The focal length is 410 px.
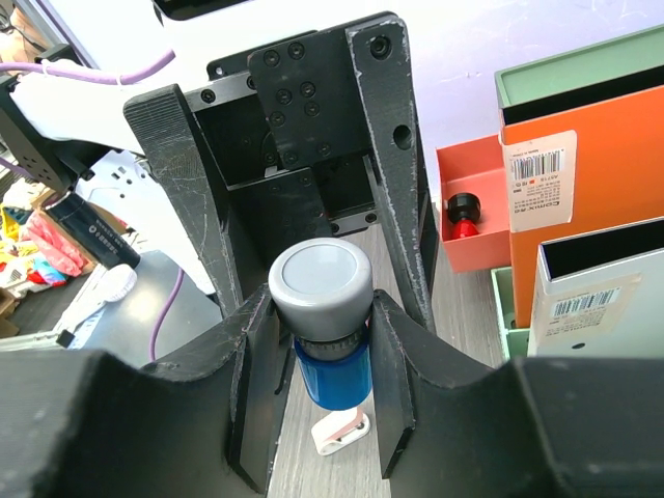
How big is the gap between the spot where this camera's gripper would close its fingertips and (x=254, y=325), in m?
0.050

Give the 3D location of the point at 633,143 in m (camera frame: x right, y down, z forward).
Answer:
(0.173, -0.061, 0.232)

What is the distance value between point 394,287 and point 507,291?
179mm

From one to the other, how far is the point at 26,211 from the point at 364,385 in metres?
3.092

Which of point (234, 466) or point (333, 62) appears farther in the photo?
point (333, 62)

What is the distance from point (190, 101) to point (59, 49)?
1.086 feet

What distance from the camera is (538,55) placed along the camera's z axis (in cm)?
57.3

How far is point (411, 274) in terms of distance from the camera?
14.4 cm

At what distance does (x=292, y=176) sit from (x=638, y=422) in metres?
0.162

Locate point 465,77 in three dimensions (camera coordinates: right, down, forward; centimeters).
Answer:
(19.9, -25.9, 61.1)

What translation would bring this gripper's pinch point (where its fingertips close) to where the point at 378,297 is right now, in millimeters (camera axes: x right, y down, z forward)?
(17, -2, -19)

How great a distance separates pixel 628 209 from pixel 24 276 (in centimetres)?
299.8

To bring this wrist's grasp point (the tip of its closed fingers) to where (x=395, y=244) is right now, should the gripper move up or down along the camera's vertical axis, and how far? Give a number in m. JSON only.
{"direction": "up", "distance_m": 0.019}

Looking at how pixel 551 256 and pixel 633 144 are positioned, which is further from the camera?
pixel 633 144

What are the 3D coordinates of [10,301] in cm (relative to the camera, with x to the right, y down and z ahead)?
(-193.1, 31.7, 240.4)

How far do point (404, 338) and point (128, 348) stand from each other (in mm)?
745

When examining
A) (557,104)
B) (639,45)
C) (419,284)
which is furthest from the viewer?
(639,45)

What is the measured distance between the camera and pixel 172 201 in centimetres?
15.8

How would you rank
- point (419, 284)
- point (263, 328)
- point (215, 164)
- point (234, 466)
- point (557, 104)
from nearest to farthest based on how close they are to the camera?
1. point (234, 466)
2. point (263, 328)
3. point (419, 284)
4. point (215, 164)
5. point (557, 104)

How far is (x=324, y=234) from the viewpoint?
0.198 m

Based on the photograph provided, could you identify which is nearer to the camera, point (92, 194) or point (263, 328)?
point (263, 328)

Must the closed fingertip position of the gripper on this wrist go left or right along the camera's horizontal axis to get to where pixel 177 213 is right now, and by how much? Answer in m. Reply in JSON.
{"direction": "left", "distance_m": 0.058}

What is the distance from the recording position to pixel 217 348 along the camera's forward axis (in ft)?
0.284

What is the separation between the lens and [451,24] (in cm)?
56.3

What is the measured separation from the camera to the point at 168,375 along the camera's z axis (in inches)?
2.64

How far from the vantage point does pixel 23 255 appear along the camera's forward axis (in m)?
2.456

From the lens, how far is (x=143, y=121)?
0.492 feet
